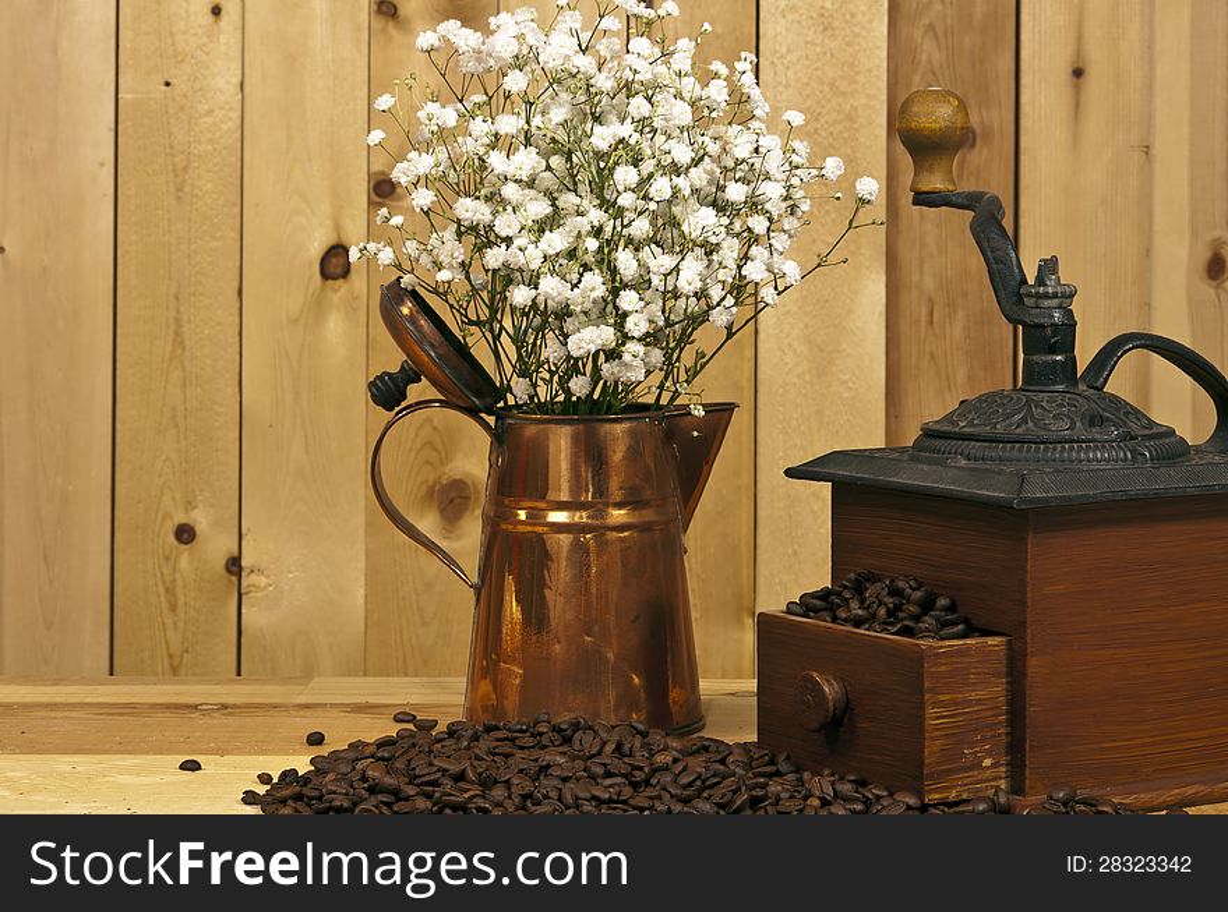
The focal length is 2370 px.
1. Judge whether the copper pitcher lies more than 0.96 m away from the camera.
Yes
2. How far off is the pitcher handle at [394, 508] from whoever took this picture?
1.3 m
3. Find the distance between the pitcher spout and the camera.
1.3 m
